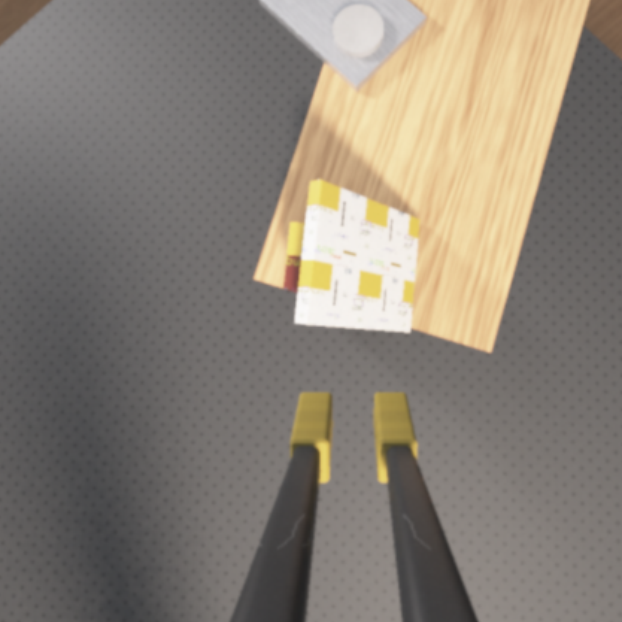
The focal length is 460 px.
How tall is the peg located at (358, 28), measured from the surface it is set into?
About 0.8 cm
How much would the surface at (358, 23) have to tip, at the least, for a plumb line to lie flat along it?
About 90°
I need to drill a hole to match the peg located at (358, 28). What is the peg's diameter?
About 4.5 cm
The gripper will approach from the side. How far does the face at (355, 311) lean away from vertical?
About 40°
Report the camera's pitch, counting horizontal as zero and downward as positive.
About 83°
